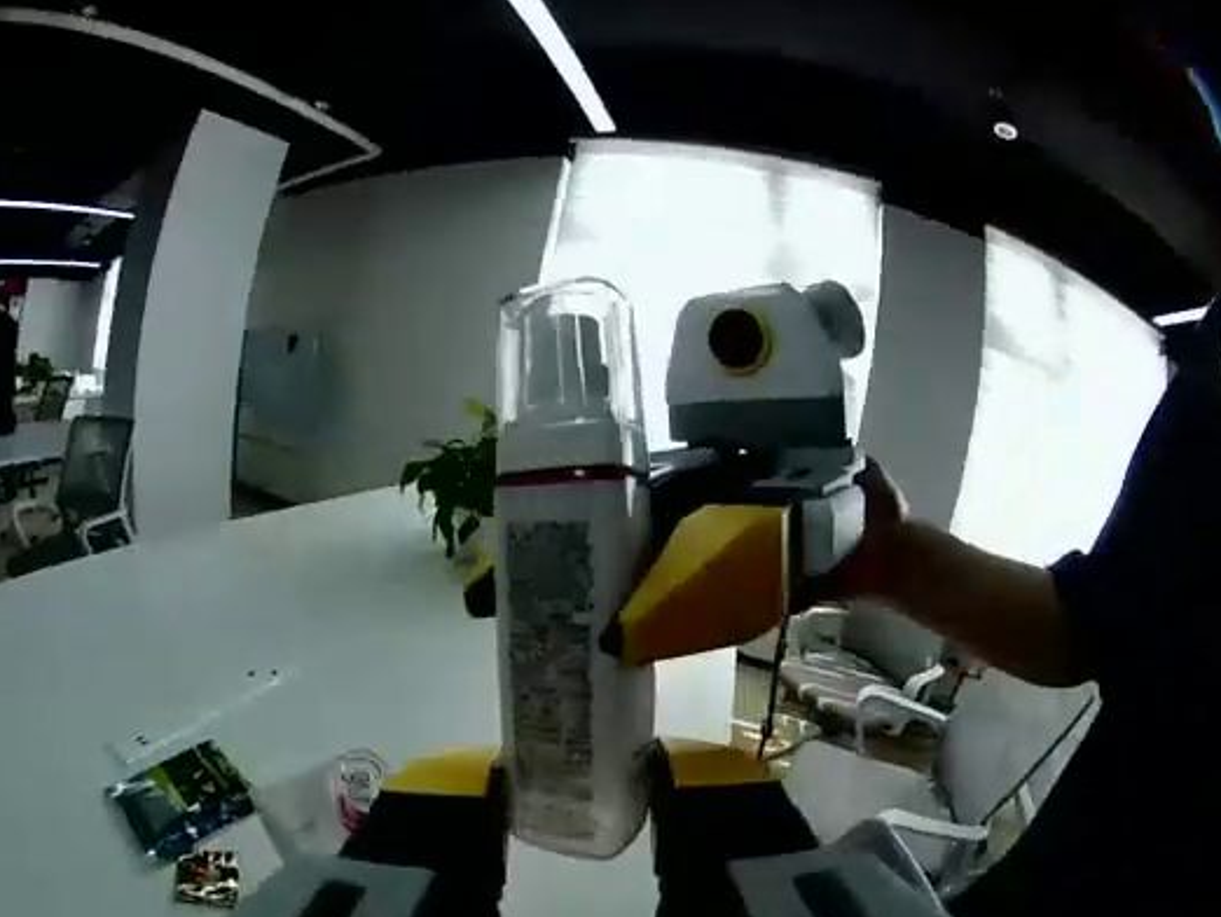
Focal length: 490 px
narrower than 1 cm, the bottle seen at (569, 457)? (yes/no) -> No.
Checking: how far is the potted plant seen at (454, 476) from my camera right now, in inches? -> 41.4
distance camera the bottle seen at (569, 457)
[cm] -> 8.8
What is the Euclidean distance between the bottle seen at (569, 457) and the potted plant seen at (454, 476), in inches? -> 39.3
